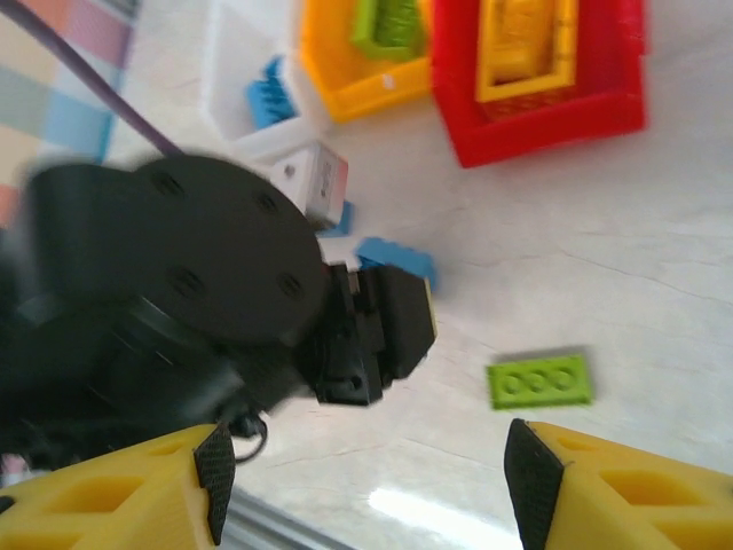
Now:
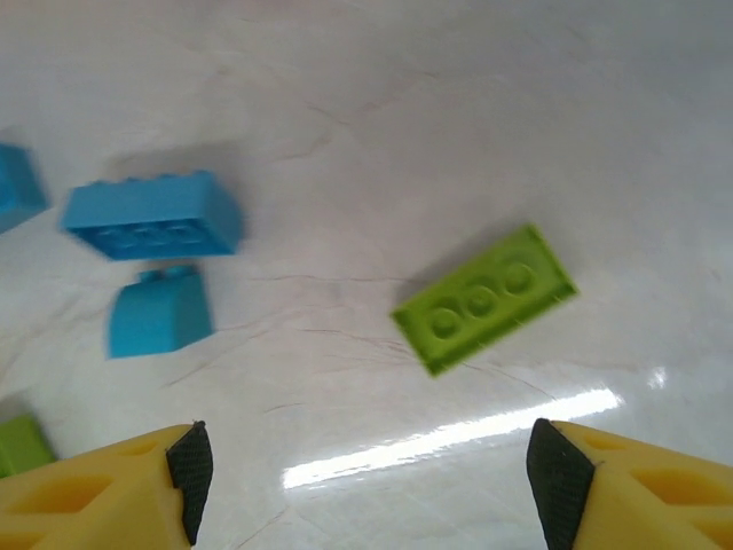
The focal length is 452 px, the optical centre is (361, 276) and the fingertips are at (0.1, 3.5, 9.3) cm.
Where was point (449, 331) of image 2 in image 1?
[513, 391]
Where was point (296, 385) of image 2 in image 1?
[422, 381]
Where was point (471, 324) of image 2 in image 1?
[526, 393]
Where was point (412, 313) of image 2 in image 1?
[497, 373]
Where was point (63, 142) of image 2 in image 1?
[371, 210]
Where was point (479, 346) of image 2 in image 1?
[526, 407]
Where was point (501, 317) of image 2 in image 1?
[544, 398]
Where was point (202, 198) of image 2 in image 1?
[422, 267]
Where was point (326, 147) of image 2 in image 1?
[495, 267]
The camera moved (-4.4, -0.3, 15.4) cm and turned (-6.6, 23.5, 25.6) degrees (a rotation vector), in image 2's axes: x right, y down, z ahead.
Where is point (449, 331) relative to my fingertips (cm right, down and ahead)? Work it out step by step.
Match in image 1: (513, 391)
Lens distortion: small
With the camera's turn undone = (513, 391) rotated by (6.6, -23.5, -25.6) degrees = (347, 301)
Disparity in x = 347 - 449 = -102 px
Pixels from centre = 347 - 361 = -14 px
Depth = (focal length × move right - pixels from centre × move ahead) / disparity = (452 × (-4.4) - (-14) × 15.4) / (-102) = (-1988.8 - (-215.6)) / (-102) = -1773.2 / (-102) = 17.4 cm
Right of the camera = (x - centre x) × depth / focal length = (449 - 361) × 17.4 / 452 = 3.4 cm
Down from the camera = (y - centre y) × depth / focal length = (331 - 276) × 17.4 / 452 = 2.1 cm
Offset = (right, down, depth) - fingertips = (3.4, 2.1, 17.4) - (0.1, 3.5, 9.3) = (3.3, -1.4, 8.1) cm
Would the fingertips close on that exact spot? no
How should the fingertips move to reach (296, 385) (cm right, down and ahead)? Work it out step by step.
Match in image 1: (422, 381)
Lens distortion: small
With the camera's turn undone = (422, 381) rotated by (6.6, -23.5, -25.6) degrees = (268, 334)
Disparity in y = 334 - 385 = -51 px
Pixels from centre = 334 - 276 = 58 px
Depth = (focal length × move down - pixels from centre × move ahead) / disparity = (452 × (-0.3) - 58 × 15.4) / (-51) = (-135.6 - 893.2) / (-51) = -1028.8 / (-51) = 20.2 cm
Right of the camera = (x - centre x) × depth / focal length = (296 - 361) × 20.2 / 452 = -2.9 cm
Down from the camera = (y - centre y) × depth / focal length = (385 - 276) × 20.2 / 452 = 4.9 cm
Offset = (right, down, depth) - fingertips = (-2.9, 4.9, 20.2) - (0.1, 3.5, 9.3) = (-3.0, 1.4, 10.9) cm
Would the fingertips close on that exact spot? no
